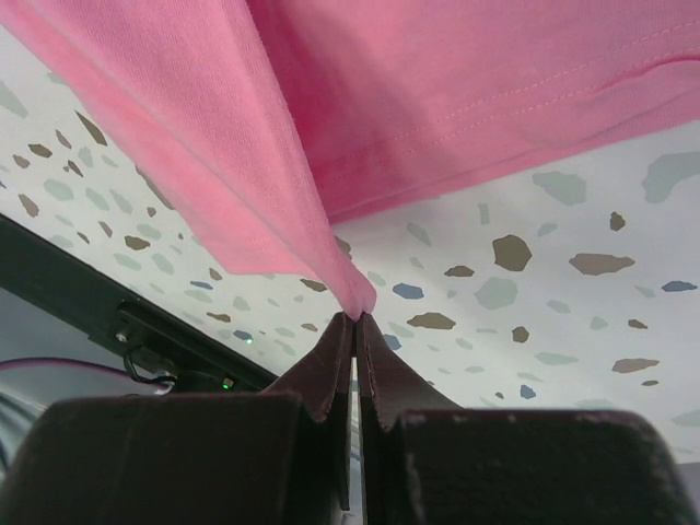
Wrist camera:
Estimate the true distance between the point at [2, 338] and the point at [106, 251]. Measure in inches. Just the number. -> 12.2
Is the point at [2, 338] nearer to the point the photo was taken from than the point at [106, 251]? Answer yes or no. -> No
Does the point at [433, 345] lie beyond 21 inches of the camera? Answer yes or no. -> No
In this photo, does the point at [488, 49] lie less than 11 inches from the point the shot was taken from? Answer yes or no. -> Yes
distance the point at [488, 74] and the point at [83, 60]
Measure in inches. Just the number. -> 6.0
